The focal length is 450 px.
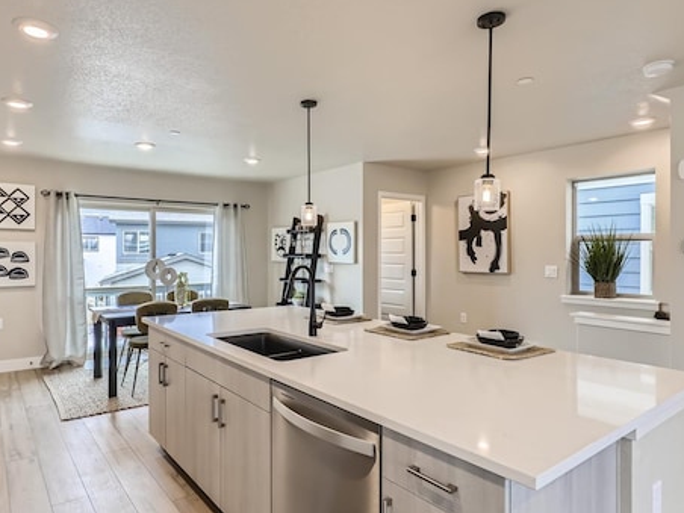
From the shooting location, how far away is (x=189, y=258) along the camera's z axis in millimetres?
6277

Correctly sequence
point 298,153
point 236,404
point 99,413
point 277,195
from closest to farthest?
point 236,404 < point 99,413 < point 298,153 < point 277,195

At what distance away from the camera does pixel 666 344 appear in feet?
12.2

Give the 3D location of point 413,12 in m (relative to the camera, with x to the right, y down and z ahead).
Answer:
(0.31, -1.07, 2.01)

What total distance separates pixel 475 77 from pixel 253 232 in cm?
460

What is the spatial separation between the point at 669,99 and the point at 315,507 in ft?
11.1

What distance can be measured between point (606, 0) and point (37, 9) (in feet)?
7.95

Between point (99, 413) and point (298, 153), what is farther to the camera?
point (298, 153)

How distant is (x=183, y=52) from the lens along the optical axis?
7.49 feet

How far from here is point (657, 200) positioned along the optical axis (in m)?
4.15

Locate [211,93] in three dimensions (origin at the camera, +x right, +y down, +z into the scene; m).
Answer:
(-0.87, -1.08, 2.89)

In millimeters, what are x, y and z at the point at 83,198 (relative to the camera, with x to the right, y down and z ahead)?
(-3181, -709, 5237)

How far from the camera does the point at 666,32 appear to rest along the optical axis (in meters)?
2.32

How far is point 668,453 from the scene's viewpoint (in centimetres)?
161

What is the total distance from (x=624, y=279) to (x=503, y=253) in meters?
1.15

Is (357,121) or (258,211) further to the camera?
(258,211)

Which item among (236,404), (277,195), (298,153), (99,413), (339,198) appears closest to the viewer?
(236,404)

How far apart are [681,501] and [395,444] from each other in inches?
45.9

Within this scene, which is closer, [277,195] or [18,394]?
[18,394]

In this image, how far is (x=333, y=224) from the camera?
18.6 ft

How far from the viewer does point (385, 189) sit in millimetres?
5488

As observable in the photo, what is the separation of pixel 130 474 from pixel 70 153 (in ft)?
11.6

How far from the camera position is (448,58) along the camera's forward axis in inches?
98.4
